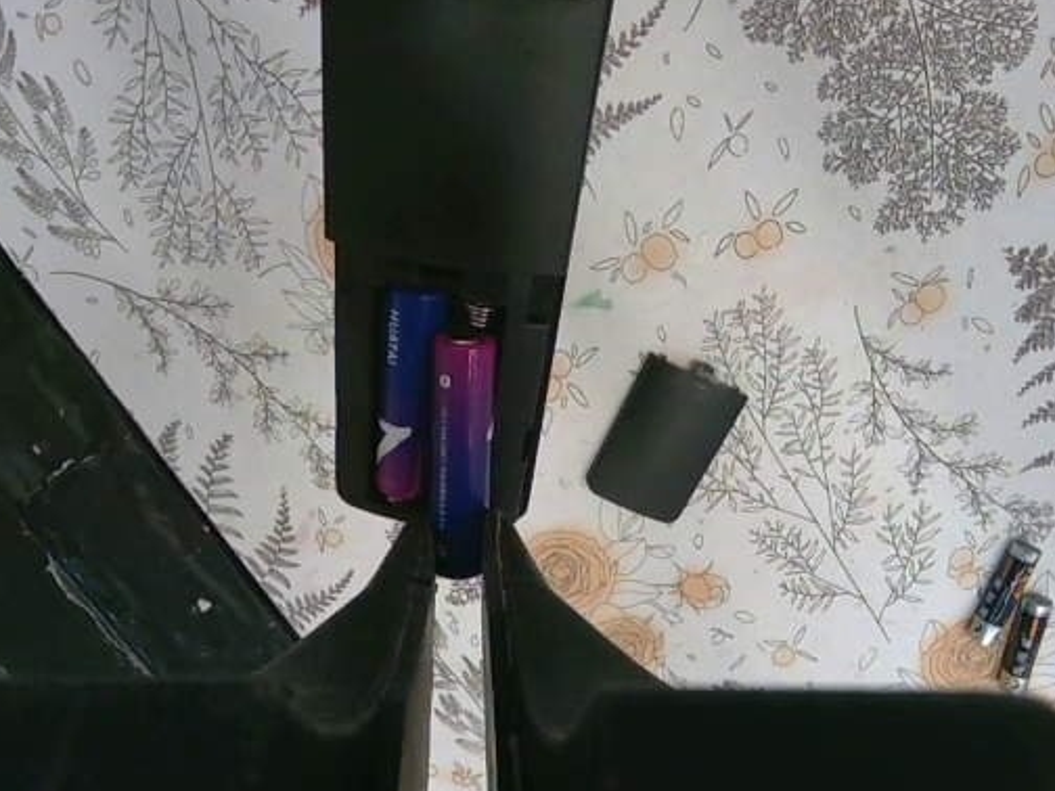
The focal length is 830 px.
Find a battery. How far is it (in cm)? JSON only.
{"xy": [1005, 589], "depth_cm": 30.8}
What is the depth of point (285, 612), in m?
0.335
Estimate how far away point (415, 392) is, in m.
0.138
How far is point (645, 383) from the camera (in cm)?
29.1
